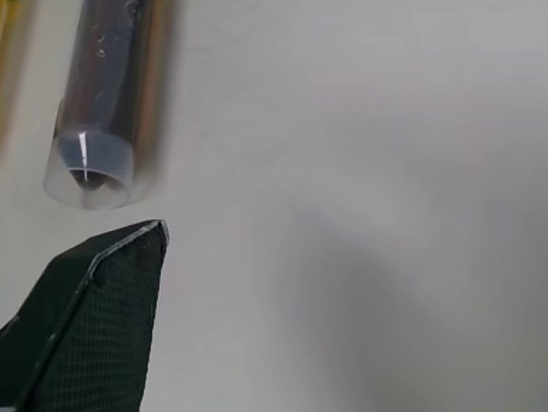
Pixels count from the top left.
From the lens, the spot at (168, 206) is about 20 cm away.
The spot at (342, 407) sits 15 cm from the camera.
In the comparison between the spot at (90, 94) and the spot at (16, 335), the closer to the camera is the spot at (16, 335).
